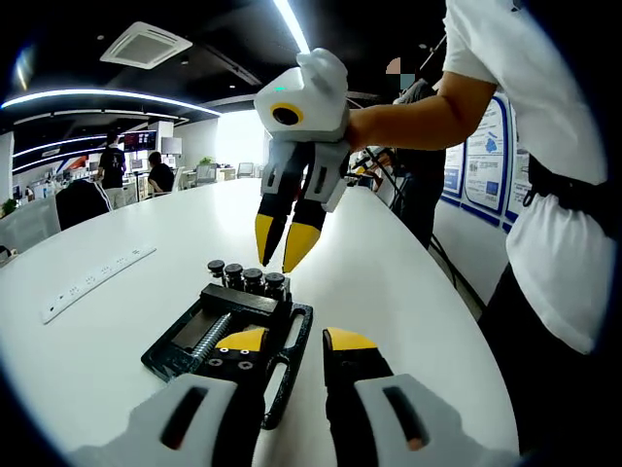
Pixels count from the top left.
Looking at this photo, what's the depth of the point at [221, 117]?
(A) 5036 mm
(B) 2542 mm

A

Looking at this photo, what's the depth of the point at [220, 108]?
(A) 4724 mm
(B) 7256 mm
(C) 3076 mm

A

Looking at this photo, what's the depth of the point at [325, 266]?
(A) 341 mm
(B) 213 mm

A

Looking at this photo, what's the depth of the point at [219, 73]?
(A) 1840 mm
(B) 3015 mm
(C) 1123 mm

B

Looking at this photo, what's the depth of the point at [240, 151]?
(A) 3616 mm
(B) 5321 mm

B

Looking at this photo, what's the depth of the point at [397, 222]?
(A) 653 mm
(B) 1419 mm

A

